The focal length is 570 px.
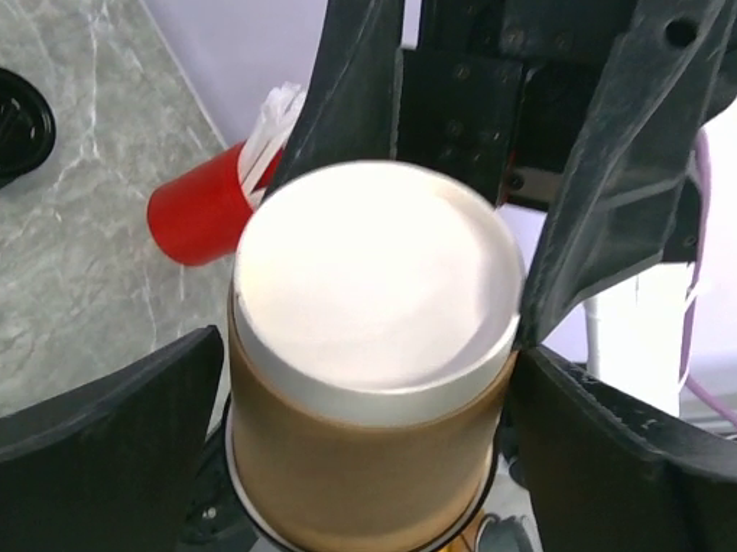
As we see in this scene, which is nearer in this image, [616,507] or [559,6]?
[616,507]

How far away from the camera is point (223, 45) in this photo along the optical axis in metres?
0.742

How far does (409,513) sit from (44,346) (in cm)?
50.0

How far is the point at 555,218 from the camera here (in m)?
0.117

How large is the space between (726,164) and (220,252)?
1.844ft

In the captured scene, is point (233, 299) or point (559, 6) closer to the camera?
point (233, 299)

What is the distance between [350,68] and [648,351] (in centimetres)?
26.7

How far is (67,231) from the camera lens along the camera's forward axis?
56.7cm

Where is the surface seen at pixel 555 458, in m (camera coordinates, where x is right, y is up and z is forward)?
(0.034, -0.033, 0.102)

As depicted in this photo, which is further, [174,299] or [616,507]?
[174,299]

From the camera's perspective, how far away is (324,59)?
0.156 metres

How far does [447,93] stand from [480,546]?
822 mm

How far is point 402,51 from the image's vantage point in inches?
7.29

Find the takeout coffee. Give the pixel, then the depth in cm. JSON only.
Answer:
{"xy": [357, 460], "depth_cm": 11.1}

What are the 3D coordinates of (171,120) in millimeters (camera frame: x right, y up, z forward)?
(-245, 193, 707)

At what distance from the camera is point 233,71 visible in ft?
2.478

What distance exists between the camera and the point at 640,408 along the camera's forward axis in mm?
92

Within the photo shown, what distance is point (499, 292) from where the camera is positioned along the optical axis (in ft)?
0.369
